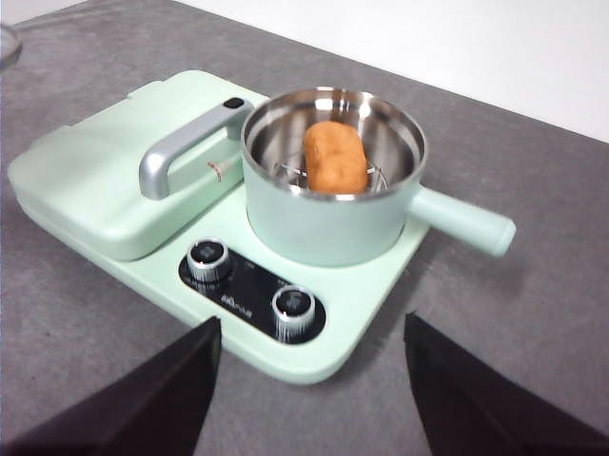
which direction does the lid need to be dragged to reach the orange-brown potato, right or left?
right
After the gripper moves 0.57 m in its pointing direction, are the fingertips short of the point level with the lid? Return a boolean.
false
